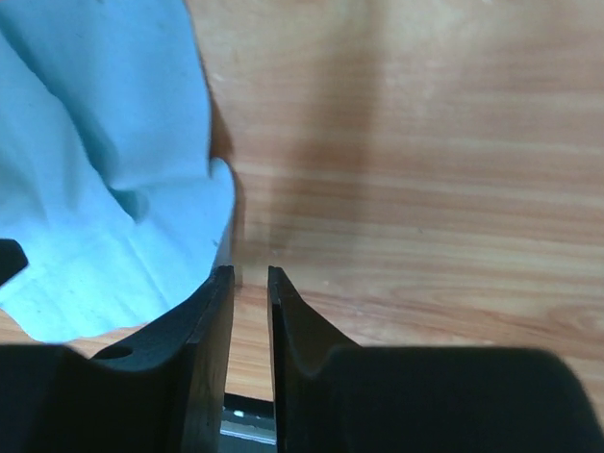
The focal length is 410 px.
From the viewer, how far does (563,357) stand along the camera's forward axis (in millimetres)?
164

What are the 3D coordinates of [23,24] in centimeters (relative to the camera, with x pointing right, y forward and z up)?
(-8.8, 12.3, 6.4)

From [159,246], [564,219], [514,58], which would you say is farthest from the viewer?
[159,246]

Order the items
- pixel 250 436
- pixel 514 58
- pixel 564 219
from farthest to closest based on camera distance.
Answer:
pixel 250 436 > pixel 564 219 > pixel 514 58

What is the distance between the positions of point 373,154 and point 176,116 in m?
0.07

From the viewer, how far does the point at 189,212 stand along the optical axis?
0.489 ft

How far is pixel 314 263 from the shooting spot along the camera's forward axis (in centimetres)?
15.6

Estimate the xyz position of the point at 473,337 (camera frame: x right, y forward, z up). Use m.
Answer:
(0.065, 0.164, -0.042)

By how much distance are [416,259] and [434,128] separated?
4.7 centimetres

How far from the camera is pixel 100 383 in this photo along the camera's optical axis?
3.8 centimetres

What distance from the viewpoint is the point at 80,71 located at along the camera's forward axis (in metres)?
0.13

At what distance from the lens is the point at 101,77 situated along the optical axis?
0.13 metres

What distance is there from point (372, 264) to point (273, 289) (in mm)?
48

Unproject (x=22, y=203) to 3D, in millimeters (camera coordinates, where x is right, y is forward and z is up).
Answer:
(-110, 153, 9)

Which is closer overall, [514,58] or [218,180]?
[514,58]

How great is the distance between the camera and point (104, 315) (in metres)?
0.18

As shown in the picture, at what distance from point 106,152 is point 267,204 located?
2.37 inches

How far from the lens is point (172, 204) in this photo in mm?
148

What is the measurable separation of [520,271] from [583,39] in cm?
7.3

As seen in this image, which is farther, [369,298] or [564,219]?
[369,298]

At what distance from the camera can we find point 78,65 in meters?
0.13

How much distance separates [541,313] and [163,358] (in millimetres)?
139

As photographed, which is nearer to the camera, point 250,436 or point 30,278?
point 30,278
